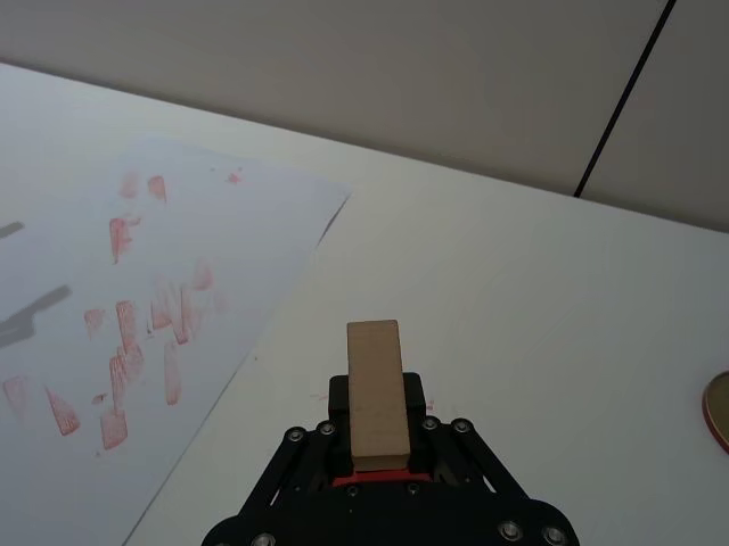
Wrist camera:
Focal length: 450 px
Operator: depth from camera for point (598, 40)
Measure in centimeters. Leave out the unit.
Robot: 32.1
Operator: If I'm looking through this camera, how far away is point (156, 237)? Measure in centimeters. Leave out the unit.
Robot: 33.1
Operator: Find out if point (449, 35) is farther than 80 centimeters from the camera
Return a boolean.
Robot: false
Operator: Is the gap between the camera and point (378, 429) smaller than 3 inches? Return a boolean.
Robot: false
